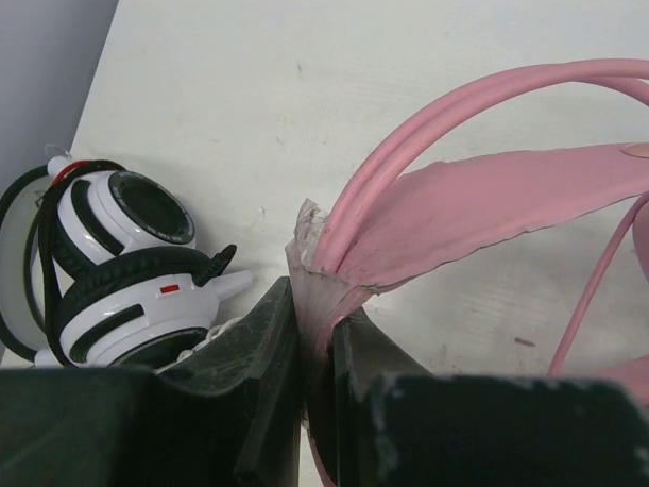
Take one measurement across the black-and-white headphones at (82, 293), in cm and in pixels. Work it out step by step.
Physical span ≈ 15.4 cm
Edge pixels: (29, 359), (166, 192)
Apparent span = √((166 - 29)² + (359 - 192)²) = 216 px
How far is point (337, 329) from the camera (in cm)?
10.0
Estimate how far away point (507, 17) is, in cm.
33.1
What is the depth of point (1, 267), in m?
0.364
